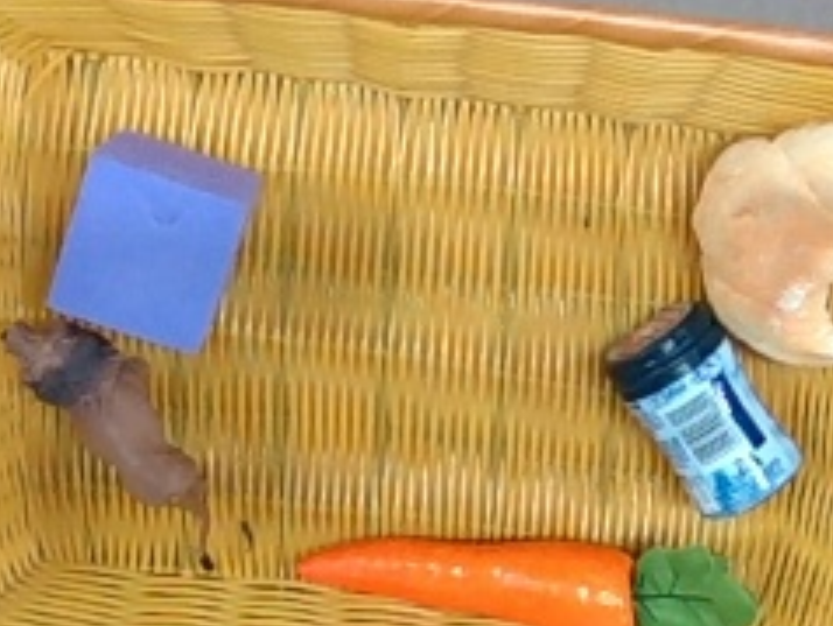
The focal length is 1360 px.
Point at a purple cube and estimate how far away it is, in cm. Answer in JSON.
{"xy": [148, 260], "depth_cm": 49.3}
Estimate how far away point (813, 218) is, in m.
0.495
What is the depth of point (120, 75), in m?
0.533
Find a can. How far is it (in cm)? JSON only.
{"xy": [677, 372], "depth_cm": 52.1}
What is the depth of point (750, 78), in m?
0.498
